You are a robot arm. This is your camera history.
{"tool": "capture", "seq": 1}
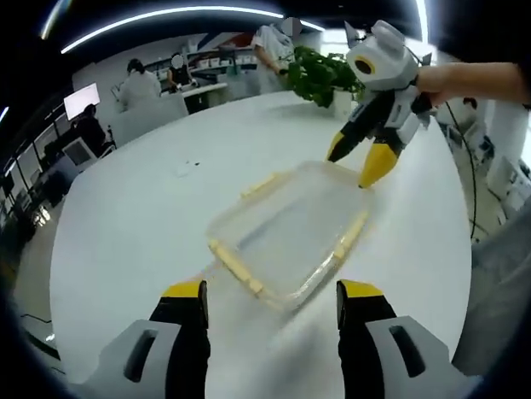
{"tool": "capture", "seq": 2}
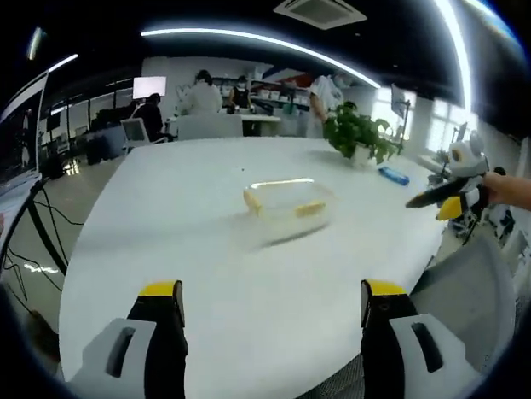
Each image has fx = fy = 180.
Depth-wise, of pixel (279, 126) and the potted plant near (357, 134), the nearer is the potted plant near (357, 134).
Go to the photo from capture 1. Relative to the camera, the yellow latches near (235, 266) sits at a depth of 12.7 cm.
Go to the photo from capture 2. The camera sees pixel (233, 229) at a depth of 34.1 cm.
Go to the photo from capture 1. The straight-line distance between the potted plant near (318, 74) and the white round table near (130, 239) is 70.9 cm.
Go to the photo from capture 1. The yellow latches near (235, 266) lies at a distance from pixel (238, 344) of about 8.9 cm.
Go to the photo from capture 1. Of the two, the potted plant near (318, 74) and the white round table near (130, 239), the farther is the potted plant.
